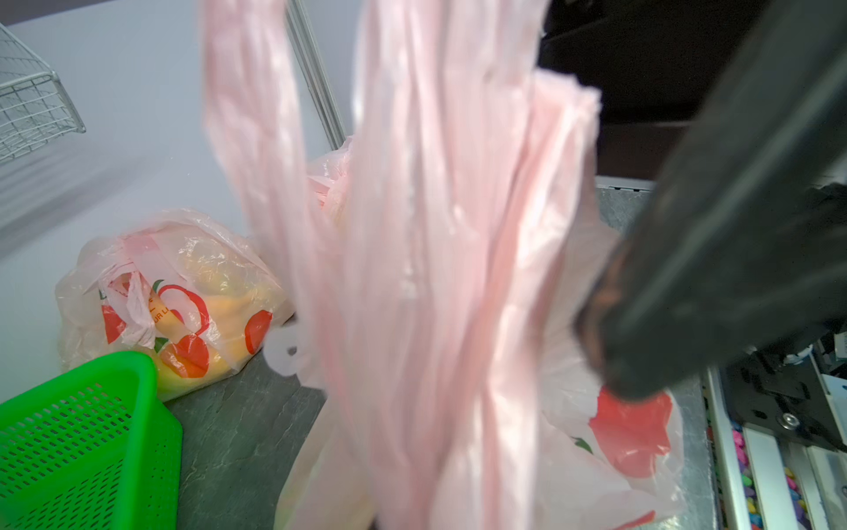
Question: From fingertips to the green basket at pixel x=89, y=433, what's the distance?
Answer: 43.8 centimeters

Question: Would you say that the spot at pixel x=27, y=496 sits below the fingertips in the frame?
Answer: yes

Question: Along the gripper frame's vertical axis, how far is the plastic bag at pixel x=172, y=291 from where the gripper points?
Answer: down by 8.9 centimeters

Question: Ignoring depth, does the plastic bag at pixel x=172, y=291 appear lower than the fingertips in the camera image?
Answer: no

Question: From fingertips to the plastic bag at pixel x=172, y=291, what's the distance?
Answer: 37.0 centimeters

